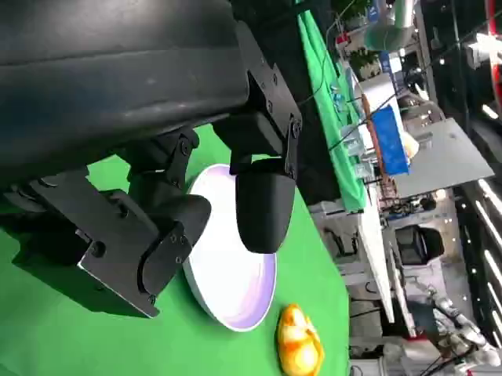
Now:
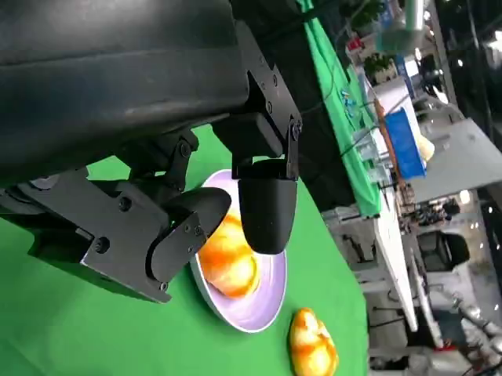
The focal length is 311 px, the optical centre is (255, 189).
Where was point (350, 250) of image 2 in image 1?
[331, 243]
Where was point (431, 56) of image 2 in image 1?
[414, 54]
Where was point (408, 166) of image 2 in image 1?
[392, 162]
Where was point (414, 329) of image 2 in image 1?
[391, 320]
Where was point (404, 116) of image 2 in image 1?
[391, 113]
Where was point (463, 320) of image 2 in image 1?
[435, 311]
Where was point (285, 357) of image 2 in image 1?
[272, 354]
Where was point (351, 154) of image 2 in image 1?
[338, 149]
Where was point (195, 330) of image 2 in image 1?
[186, 330]
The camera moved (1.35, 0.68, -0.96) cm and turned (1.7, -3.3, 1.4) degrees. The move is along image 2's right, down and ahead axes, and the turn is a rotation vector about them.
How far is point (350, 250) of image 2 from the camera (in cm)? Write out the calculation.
Same point in image 1: (331, 243)
Lens distortion: small
With the camera's turn undone = (331, 243) rotated by (-1.7, 3.3, -1.4) degrees = (352, 251)
Disparity in x = 352 - 350 = 2 px, too small to triangulate
Estimated depth ≈ 334.5 cm
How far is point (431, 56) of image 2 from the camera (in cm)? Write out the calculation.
Same point in image 1: (414, 54)
Lens distortion: small
With the camera's turn undone = (414, 54) rotated by (-1.7, 3.3, -1.4) degrees = (432, 57)
Disparity in x = 432 - 431 = 1 px, too small to triangulate
Estimated depth ≈ 450.5 cm
